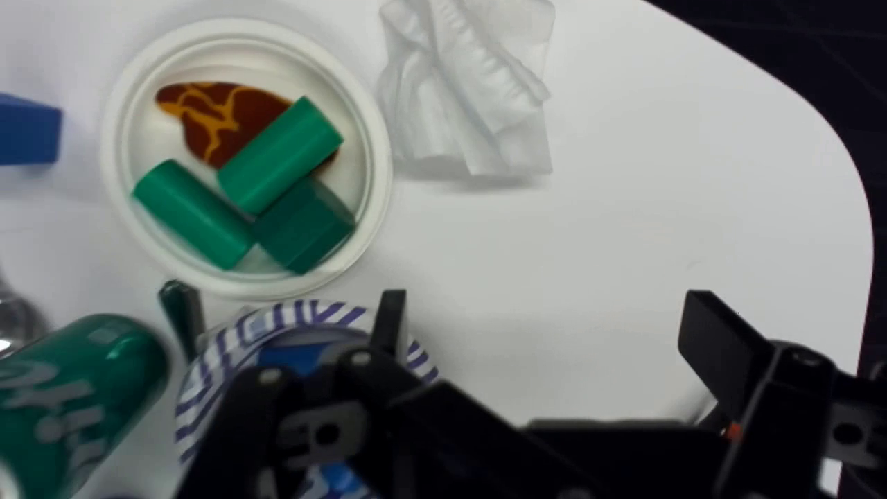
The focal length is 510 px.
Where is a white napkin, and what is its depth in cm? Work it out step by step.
Location: (463, 92)
Edge pixels: (378, 88), (546, 88)
Size in the image = 546 − 378 = 168 px
True size ≈ 9.5 cm
Distance = focal length × true size ÷ size in the image = 510 × 9.5 ÷ 168 = 28.8 cm
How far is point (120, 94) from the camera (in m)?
0.256
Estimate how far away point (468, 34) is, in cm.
28.0
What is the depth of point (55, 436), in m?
0.203
